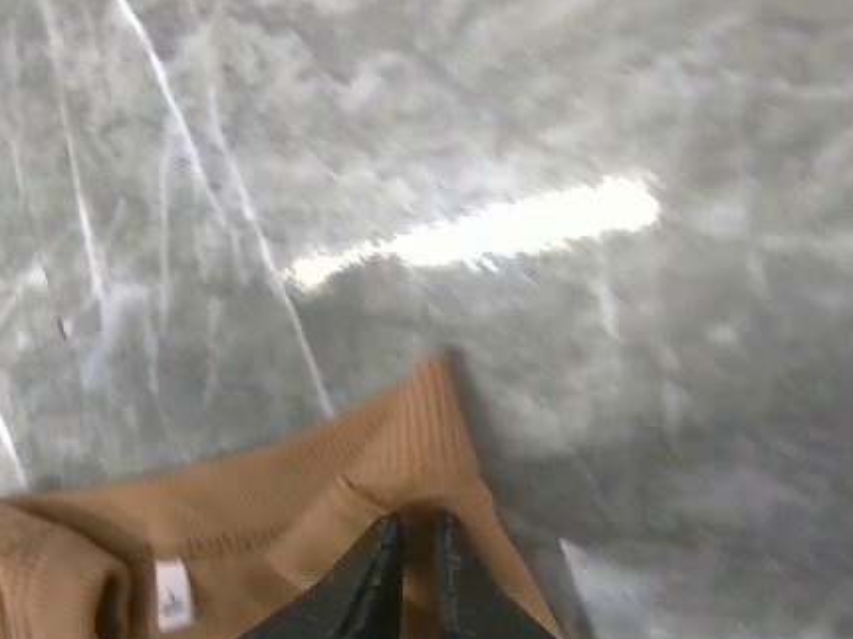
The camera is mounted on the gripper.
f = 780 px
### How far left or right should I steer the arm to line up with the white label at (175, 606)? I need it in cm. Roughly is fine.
left: 6 cm

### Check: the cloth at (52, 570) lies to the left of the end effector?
yes

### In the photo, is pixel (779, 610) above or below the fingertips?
below

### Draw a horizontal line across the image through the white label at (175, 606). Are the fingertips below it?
no

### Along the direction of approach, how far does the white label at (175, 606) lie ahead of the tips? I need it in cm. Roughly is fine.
1 cm

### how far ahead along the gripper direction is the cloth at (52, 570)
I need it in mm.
17 mm

